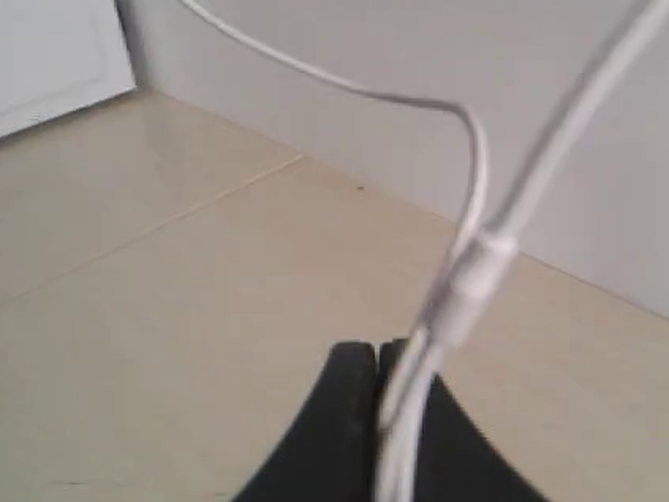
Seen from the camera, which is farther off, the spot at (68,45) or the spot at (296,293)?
spot at (68,45)

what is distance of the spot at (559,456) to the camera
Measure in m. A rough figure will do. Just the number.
0.55

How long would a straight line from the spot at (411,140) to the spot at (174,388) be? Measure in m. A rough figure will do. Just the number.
0.34

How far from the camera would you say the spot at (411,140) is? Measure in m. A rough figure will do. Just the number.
0.80

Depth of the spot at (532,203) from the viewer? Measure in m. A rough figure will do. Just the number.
0.69

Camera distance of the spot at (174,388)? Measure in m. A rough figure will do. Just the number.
0.66

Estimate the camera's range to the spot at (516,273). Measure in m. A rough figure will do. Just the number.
0.72

